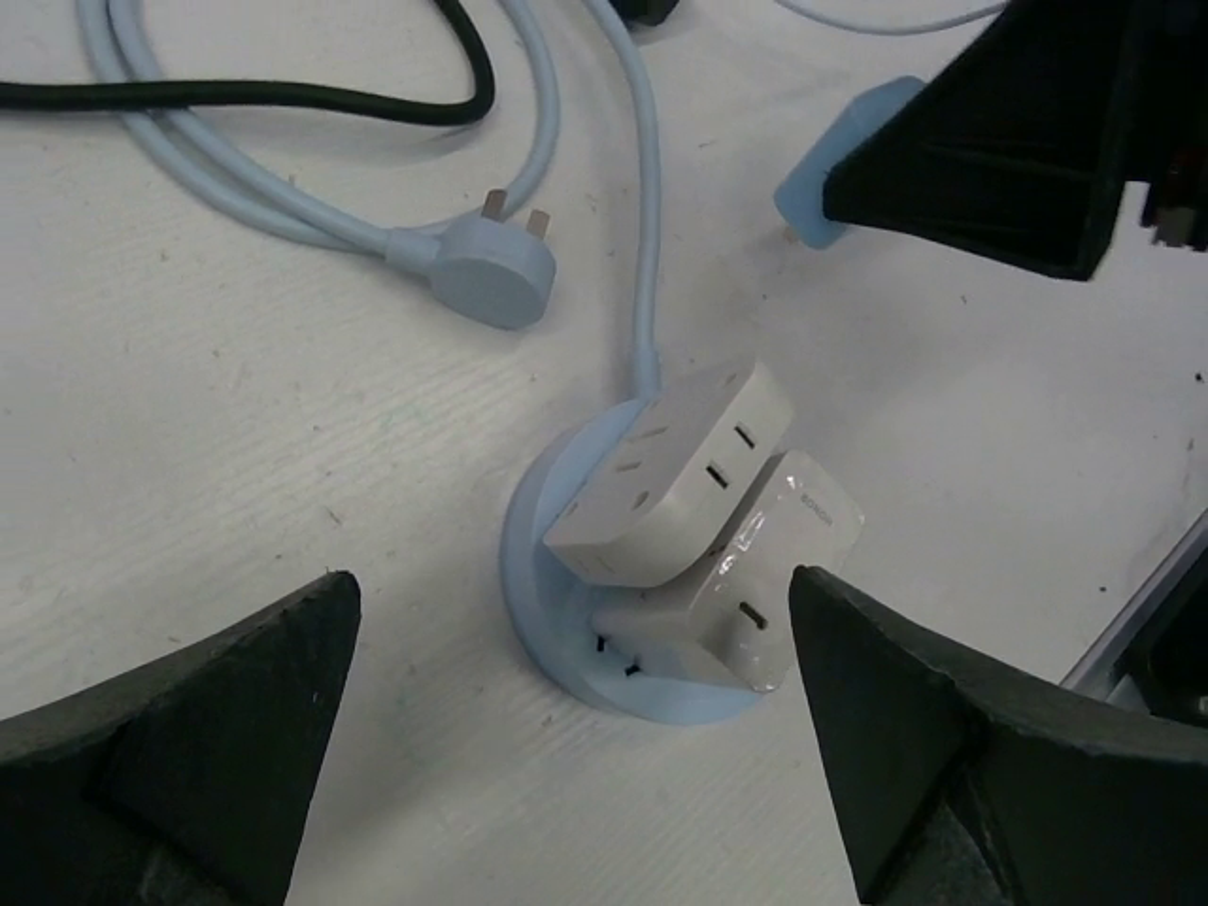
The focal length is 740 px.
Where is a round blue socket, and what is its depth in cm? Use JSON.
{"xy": [552, 604], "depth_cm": 21.1}
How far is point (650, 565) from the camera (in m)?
0.16
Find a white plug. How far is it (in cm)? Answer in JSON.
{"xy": [652, 508], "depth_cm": 15.7}
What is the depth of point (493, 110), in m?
0.26
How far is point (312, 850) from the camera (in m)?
0.19
